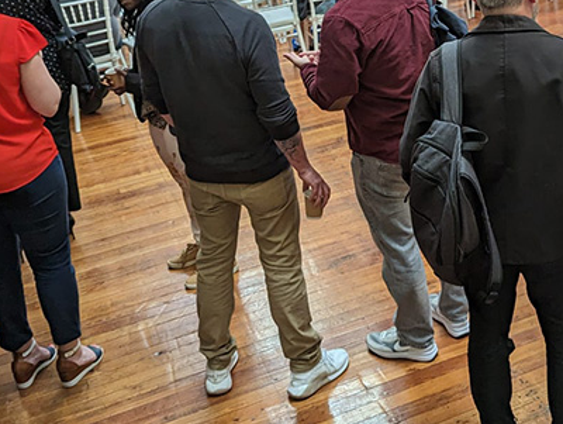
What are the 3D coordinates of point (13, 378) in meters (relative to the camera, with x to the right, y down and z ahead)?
(-0.97, 0.60, 3.37)

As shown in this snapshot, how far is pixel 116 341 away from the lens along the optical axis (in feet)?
11.5

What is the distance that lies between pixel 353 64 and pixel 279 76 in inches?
9.0

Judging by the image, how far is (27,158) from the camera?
276cm

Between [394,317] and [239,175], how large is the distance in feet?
3.20

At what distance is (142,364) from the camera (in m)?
3.33

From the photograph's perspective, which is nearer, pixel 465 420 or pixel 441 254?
pixel 441 254

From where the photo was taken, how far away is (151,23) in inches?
96.8

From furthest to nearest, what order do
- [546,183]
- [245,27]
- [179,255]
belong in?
[179,255], [245,27], [546,183]

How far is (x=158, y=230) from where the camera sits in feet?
14.2

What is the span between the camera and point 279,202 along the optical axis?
105 inches

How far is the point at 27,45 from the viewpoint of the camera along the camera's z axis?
8.56ft

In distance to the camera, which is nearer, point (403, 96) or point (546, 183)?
point (546, 183)

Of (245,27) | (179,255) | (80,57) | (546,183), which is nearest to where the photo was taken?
(546,183)

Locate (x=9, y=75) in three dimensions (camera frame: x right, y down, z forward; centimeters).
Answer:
(-80, -42, 261)

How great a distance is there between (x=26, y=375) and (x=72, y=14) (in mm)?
2518

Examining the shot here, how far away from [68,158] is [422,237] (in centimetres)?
223

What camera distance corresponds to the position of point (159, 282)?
12.7 ft

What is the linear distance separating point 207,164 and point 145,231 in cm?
180

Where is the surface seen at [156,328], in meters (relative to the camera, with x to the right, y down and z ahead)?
(-0.48, 0.46, 3.53)

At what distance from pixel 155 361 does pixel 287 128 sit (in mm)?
1260

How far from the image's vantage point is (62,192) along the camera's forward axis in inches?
116

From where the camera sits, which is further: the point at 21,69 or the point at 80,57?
the point at 80,57
